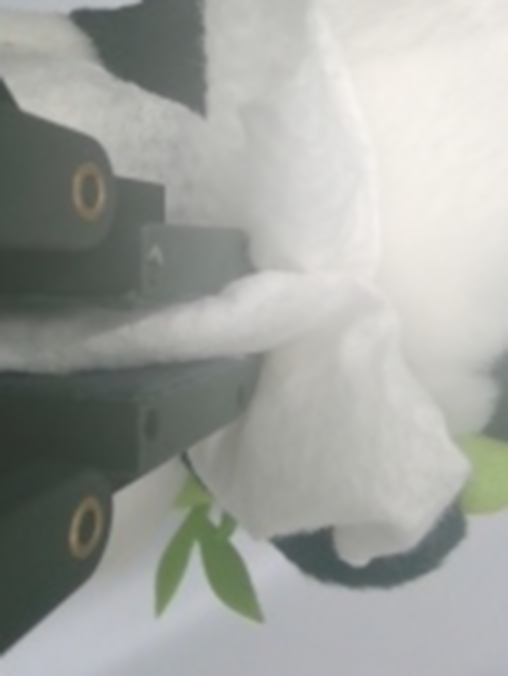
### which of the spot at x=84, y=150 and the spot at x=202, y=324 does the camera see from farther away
spot at x=202, y=324

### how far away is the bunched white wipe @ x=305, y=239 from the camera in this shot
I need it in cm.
9.4

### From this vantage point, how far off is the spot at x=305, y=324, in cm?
9.8

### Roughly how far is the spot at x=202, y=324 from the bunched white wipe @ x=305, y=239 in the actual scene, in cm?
1.8

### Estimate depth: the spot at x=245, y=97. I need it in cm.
9.5

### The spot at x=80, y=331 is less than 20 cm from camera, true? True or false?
true

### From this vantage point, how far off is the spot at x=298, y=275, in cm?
9.6

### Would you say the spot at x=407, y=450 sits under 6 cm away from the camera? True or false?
false

